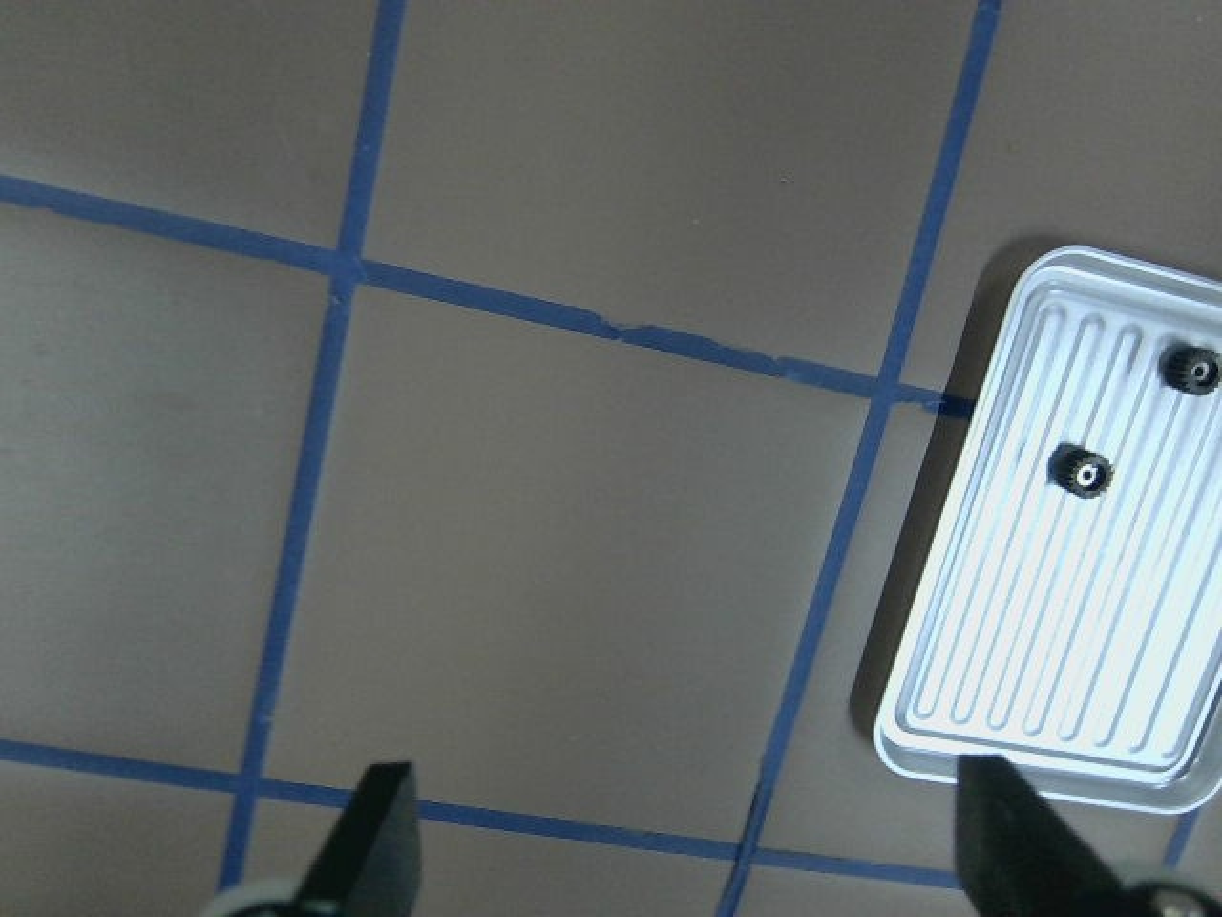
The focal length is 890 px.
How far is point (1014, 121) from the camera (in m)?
0.383
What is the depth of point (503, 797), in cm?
42.7
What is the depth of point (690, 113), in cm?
36.7
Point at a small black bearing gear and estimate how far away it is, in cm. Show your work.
Pixel: (1190, 367)
Edges: (1192, 346), (1192, 394)
Size in pixels = 394 - 346 = 48 px
True size ~ 2.2 cm
Depth = focal length * true size / size in pixels = 890 * 2.2 / 48 = 40.8 cm
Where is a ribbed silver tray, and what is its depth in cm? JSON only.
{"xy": [1062, 644], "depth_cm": 44.1}
